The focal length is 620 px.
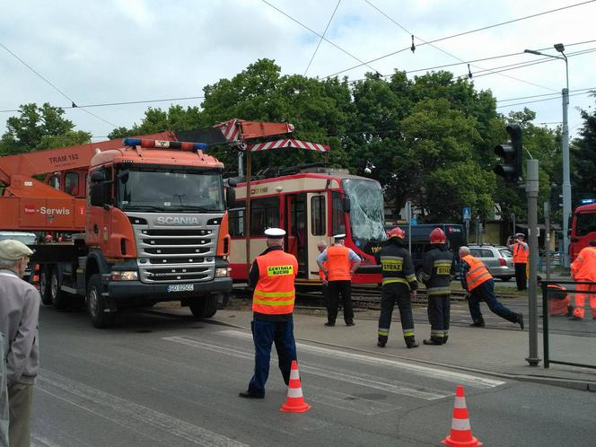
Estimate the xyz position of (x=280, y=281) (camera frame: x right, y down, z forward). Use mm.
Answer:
(-194, 641, 6906)

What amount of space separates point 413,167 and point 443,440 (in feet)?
117

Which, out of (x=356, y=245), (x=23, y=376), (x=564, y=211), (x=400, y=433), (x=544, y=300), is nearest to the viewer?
(x=23, y=376)

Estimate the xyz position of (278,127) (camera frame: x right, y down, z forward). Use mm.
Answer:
(-518, -2564, 16719)

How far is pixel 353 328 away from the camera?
39.3ft

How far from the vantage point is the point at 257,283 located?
696cm

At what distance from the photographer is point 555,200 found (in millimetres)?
21734

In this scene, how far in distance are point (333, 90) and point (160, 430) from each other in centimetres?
3678

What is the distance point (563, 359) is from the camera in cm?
809

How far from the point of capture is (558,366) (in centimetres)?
820

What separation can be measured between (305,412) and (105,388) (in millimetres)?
2507

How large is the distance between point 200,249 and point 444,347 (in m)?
4.88

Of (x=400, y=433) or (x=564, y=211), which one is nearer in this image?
(x=400, y=433)

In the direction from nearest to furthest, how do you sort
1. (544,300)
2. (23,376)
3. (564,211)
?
(23,376) → (544,300) → (564,211)

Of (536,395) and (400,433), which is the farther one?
(536,395)

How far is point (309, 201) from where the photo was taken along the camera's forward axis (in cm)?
1648

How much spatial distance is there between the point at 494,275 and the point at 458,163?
1391 cm

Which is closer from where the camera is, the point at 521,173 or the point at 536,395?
the point at 536,395

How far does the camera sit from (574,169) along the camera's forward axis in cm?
3816

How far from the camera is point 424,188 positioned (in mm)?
40438

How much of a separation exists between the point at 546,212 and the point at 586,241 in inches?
195

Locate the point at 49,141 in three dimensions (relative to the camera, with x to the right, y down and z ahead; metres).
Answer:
(-22.83, -7.56, 57.34)

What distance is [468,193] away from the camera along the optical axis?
38.9 m
